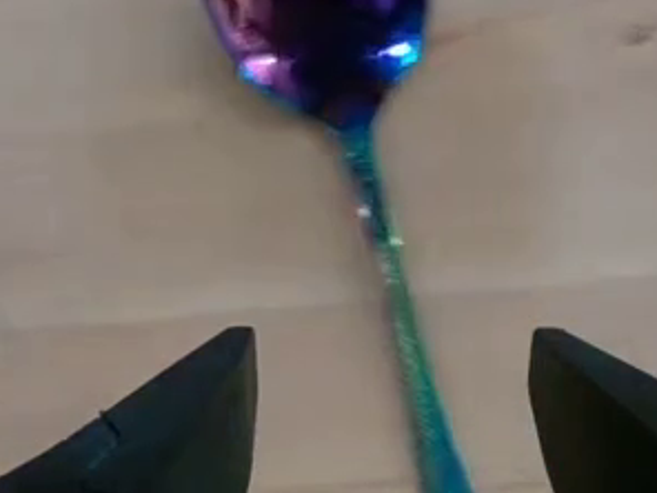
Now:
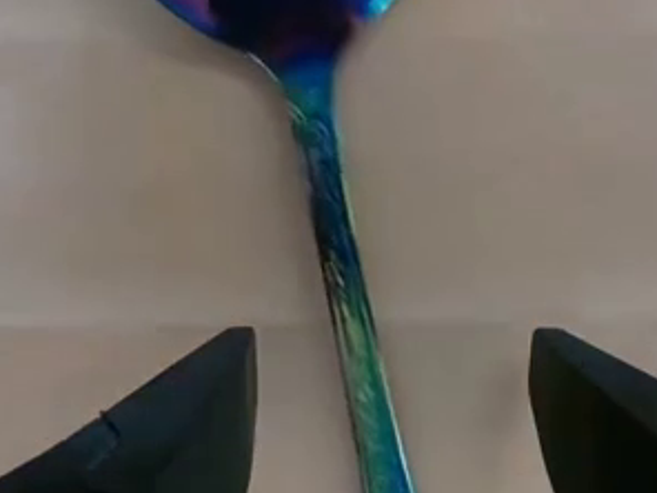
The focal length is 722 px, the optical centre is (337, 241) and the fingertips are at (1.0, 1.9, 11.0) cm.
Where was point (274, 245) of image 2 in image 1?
[338, 247]
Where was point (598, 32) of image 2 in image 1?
[547, 85]
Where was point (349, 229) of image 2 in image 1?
[393, 232]
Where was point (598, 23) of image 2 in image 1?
[546, 80]
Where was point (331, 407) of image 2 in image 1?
[382, 364]
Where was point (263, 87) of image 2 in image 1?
[325, 141]
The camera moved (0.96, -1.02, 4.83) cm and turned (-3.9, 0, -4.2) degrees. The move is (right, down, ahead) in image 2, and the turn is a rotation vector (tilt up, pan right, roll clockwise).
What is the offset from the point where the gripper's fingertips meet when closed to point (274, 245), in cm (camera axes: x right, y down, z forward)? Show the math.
Match in image 1: (338, 247)
Lens distortion: small
Without the rotation = (338, 247) rotated by (3.9, 0, 4.2) degrees = (339, 198)
Disparity in x = 339 - 274 = 65 px
Pixels from centre = 339 - 337 = 2 px
Depth = (focal length * move right - pixels from centre * move ahead) / disparity = (722 * 0.96 - 2 * 4.83) / 65 = (693.12 - 9.66) / 65 = 683.46 / 65 = 10.5 cm
Right of the camera = (x - centre x) * depth / focal length = (274 - 337) * 10.5 / 722 = -0.9 cm
Down from the camera = (y - centre y) * depth / focal length = (245 - 241) * 10.5 / 722 = 0.1 cm
From the fingertips = (right, down, depth) - fingertips = (-0.9, 0.1, 10.5) - (1.0, 1.9, 11.0) = (-1.9, -1.8, -0.5) cm
Between the fingers? no
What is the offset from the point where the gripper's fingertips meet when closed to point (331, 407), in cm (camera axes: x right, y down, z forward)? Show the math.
Match in image 1: (382, 364)
Lens distortion: small
Without the rotation = (382, 364) rotated by (3.9, 0, 4.2) degrees = (374, 317)
Disparity in y = 317 - 407 = -90 px
Pixels from centre = 317 - 241 = 76 px
Depth = (focal length * move down - pixels from centre * move ahead) / disparity = (722 * (-1.02) - 76 * 4.83) / (-90) = (-736.44 - 367.08) / (-90) = -1103.52 / (-90) = 12.3 cm
Right of the camera = (x - centre x) * depth / focal length = (331 - 337) * 12.3 / 722 = -0.1 cm
Down from the camera = (y - centre y) * depth / focal length = (407 - 241) * 12.3 / 722 = 2.8 cm
From the fingertips = (right, down, depth) - fingertips = (-0.1, 2.8, 12.3) - (1.0, 1.9, 11.0) = (-1.1, 0.9, 1.3) cm
Between the fingers? maybe
